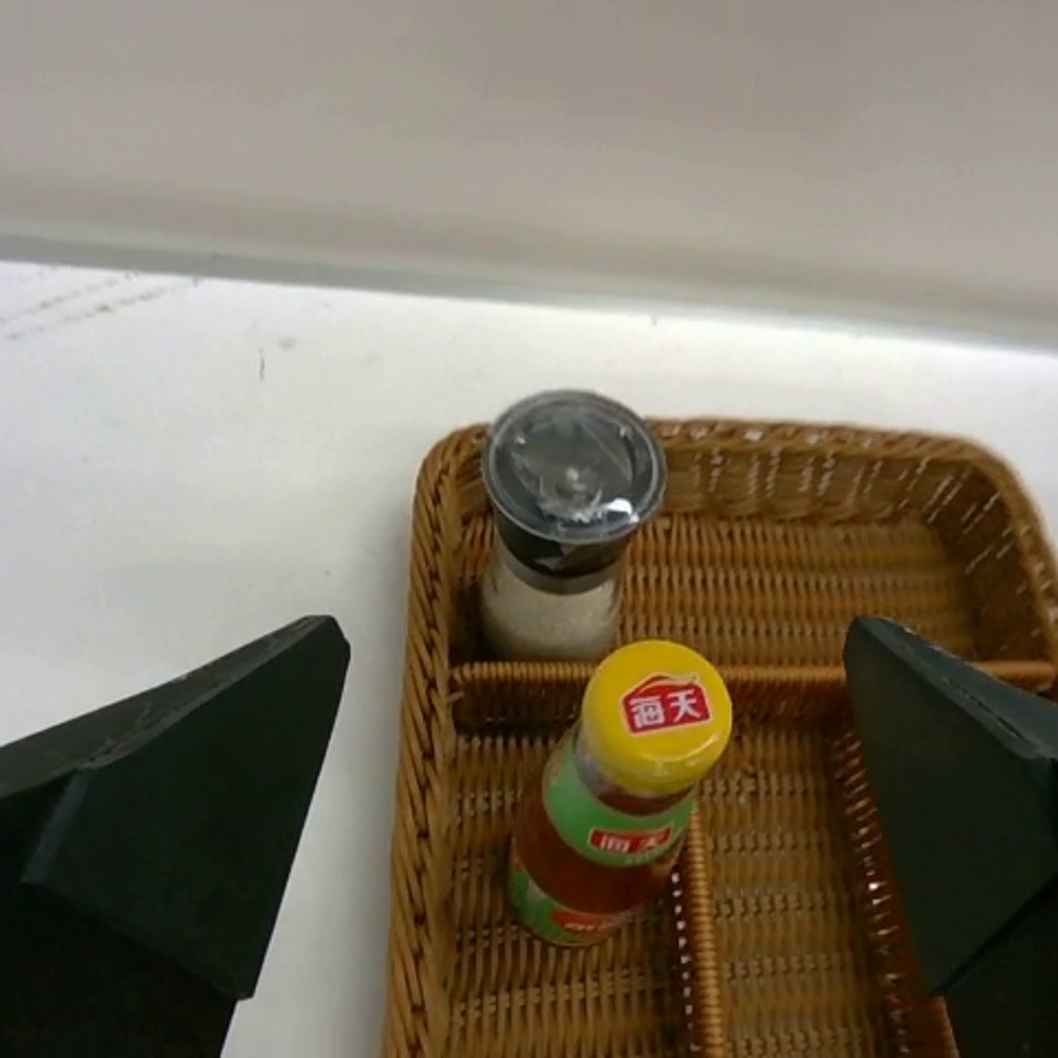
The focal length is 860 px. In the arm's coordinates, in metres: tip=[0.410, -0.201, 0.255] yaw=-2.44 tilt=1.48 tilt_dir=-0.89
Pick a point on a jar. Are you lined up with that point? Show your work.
Jar: pixel (602, 816)
Spot straight below the gripper: (524, 835)
Gap right in the picture ≈ 0.015 m
Gap up in the picture ≈ -0.007 m, ignoring height (the point only appears above the landing spot because of the viewpoint)
Picture right, in the arm's axes = (cos(yaw), sin(yaw)) = (cos(-2.44), sin(-2.44)) = (-0.764, -0.645)
Picture up, in the arm's axes = (-sin(yaw), cos(yaw)) = (0.645, -0.764)
Move = gap right · picture right + gap up · picture up = 0.015 · (-0.764, -0.645) + (-0.007) · (0.645, -0.764) = (-0.016, -0.004) m
Goal = tip + move = (0.410, -0.201) + (-0.016, -0.004) = (0.394, -0.205) m
Distance to move = √((-0.016)² + (-0.004)²) = 0.016 m
Lined up (within 0.02 m)? 0.016 < 0.02, so yes
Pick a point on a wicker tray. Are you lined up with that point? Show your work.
Wicker tray: pixel (794, 530)
Spot straight below the gripper: (524, 835)
Gap right in the picture ≈ 0.138 m
Gap up in the picture ≈ 0.188 m
Picture right, in the arm's axes = (cos(yaw), sin(yaw)) = (cos(-2.44), sin(-2.44)) = (-0.764, -0.645)
Picture up, in the arm's axes = (-sin(yaw), cos(yaw)) = (0.645, -0.764)
Move = gap right · picture right + gap up · picture up = 0.138 · (-0.764, -0.645) + 0.188 · (0.645, -0.764) = (0.016, -0.233) m
Goal = tip + move = (0.410, -0.201) + (0.016, -0.233) = (0.426, -0.434) m
Distance to move = √(0.016² + (-0.233)²) = 0.234 m
Lined up (within 0.02 m)? 0.234 ≥ 0.02, so no
